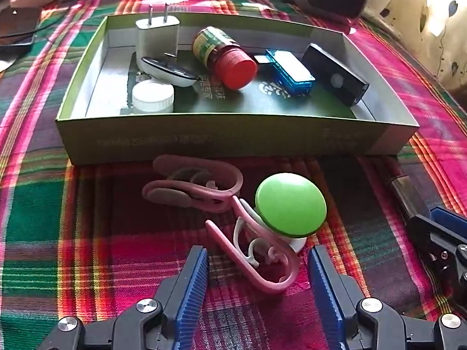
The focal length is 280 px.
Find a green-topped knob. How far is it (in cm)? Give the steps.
Location: (290, 203)
Endpoints: (265, 179), (316, 230)
Span in the image = √((316 − 265)² + (230 − 179)²) = 72 px
Physical span ≈ 3.3 cm
Distance = focal length × physical span ÷ span in the image = 280 × 3.3 ÷ 72 = 12.8 cm
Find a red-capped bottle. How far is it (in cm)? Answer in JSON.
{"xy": [228, 56], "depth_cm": 18.5}
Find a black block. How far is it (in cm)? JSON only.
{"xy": [335, 74], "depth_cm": 22.3}
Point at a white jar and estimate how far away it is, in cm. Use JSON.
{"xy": [153, 96], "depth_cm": 15.4}
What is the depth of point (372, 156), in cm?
20.0
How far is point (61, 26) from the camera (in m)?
0.229
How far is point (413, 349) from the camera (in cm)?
6.1
